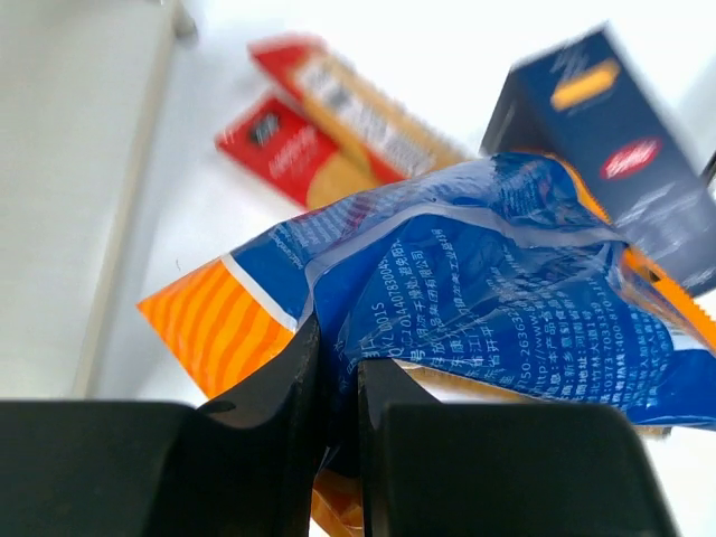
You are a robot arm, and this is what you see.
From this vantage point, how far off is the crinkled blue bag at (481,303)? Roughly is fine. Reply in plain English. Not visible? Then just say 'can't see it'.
Judging by eye, the crinkled blue bag at (481,303) is 131 mm from the camera.
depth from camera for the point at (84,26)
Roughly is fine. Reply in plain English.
The depth at the point at (84,26) is 443 mm.
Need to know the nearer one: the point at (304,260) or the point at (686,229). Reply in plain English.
Comparing the point at (304,260) with the point at (686,229), the nearer to the camera is the point at (304,260).
